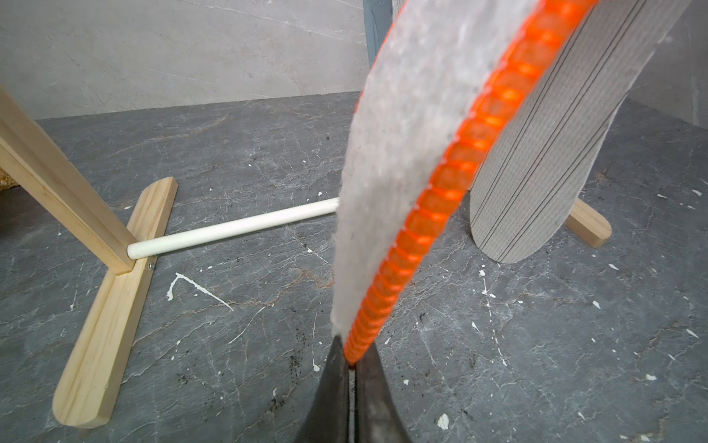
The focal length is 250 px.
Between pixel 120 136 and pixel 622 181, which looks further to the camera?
pixel 120 136

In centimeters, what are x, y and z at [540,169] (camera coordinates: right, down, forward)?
(12.2, -2.6, 16.2)

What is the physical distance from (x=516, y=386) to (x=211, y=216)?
30.0 centimetres

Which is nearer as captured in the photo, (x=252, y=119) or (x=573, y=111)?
(x=573, y=111)

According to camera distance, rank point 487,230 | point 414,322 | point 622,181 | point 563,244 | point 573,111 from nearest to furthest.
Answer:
point 573,111 → point 414,322 → point 487,230 → point 563,244 → point 622,181

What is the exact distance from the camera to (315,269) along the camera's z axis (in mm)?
221

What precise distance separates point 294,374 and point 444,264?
147mm

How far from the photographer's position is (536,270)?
0.220 m

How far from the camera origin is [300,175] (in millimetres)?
318

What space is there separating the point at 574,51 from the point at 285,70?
472 millimetres

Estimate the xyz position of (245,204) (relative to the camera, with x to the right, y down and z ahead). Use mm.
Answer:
(-123, -8, 281)

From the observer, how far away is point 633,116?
16.79 inches

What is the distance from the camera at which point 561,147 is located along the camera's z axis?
0.147 m

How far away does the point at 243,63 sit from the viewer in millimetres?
464

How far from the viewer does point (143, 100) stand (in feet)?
1.525

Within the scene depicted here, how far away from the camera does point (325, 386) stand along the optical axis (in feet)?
0.214

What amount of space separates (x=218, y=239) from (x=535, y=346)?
0.920ft

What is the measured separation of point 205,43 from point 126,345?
0.458m

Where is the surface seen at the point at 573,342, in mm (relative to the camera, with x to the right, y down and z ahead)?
(160, 88, 179)

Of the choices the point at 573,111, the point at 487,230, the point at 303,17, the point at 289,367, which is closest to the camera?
the point at 573,111

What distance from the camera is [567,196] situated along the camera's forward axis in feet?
0.503

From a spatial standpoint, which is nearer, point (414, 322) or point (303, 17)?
point (414, 322)

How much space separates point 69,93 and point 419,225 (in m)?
0.671
